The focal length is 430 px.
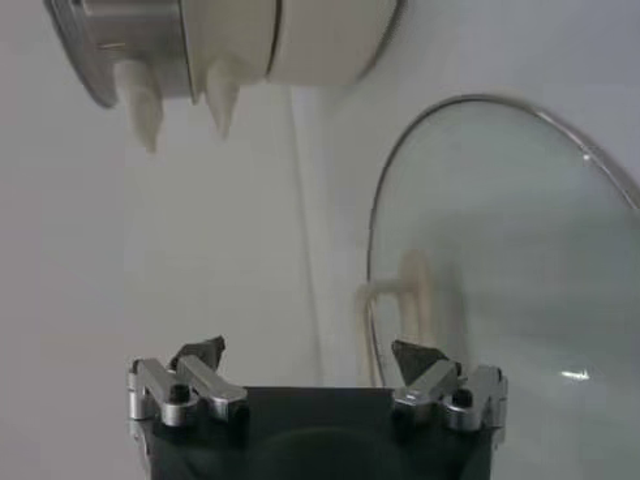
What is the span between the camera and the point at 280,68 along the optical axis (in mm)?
313

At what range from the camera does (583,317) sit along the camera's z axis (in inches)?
7.66

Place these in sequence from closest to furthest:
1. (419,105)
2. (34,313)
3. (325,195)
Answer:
(419,105) < (325,195) < (34,313)

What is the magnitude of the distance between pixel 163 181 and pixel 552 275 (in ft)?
1.79

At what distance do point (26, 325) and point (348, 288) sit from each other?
0.46m

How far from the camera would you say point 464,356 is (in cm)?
28.5

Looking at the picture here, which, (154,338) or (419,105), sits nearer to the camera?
(419,105)

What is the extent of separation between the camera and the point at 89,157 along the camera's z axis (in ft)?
1.97

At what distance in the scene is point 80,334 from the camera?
59.0cm

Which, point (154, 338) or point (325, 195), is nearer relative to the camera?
point (325, 195)

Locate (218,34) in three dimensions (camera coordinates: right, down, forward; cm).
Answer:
(-6.5, -13.0, 26.8)

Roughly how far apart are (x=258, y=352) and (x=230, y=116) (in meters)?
0.42

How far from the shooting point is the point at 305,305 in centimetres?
65.8

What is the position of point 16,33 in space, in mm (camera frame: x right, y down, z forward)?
(-432, -294, 579)

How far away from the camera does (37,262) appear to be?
581 mm

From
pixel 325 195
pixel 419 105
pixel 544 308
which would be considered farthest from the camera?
pixel 325 195

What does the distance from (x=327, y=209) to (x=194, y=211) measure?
22.4cm

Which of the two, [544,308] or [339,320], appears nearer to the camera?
[544,308]

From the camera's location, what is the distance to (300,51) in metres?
0.30

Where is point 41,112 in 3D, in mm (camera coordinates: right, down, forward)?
(-401, -183, 588)

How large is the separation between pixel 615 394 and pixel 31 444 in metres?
0.69

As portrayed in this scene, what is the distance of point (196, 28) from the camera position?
0.846ft

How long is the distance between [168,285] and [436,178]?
45.7 cm
